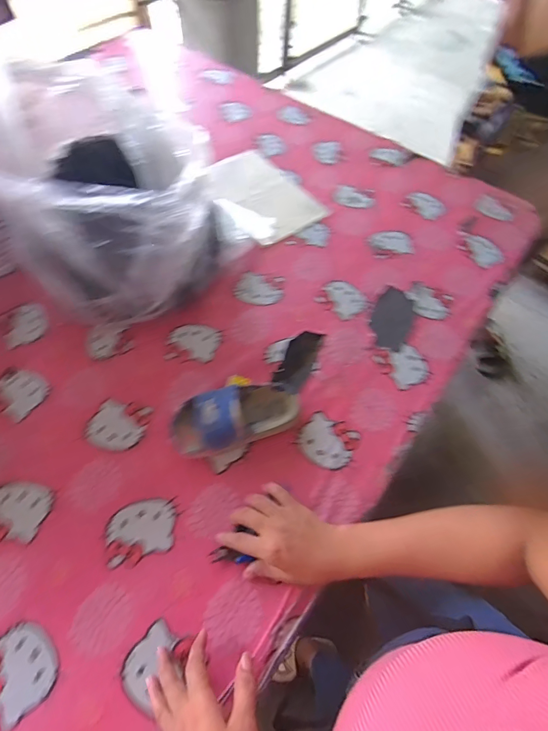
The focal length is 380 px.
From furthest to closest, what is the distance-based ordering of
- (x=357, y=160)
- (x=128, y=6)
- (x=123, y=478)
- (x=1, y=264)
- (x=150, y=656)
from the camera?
(x=128, y=6), (x=357, y=160), (x=1, y=264), (x=123, y=478), (x=150, y=656)

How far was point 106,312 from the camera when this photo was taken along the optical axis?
22.75 inches

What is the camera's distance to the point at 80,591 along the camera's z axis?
0.444 m

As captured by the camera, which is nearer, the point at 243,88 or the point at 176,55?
the point at 243,88

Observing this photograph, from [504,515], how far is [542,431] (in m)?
1.442

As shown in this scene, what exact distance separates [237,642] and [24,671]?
226 millimetres

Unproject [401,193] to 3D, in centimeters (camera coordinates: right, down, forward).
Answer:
(27.7, -37.5, 83.8)

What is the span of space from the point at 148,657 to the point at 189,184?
55.4 cm

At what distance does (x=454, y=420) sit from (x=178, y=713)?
1444mm

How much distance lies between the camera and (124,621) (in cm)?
43.2

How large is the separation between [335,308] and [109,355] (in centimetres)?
37.5

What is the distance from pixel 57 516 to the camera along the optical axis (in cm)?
47.8

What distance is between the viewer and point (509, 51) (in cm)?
91.7

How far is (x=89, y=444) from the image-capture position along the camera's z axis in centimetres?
52.7

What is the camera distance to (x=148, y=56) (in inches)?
81.26

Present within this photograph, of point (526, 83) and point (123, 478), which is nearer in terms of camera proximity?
point (123, 478)

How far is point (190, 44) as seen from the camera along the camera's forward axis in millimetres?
1970

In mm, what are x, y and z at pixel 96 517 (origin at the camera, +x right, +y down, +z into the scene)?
(-222, 191, 481)

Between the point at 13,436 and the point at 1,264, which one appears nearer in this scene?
the point at 13,436

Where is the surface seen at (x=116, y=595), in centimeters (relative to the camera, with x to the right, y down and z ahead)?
(-18.2, 26.5, 44.4)

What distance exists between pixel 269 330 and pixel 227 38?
6.250ft

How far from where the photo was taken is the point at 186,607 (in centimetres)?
44.1

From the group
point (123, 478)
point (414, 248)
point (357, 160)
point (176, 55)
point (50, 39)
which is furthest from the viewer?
point (176, 55)
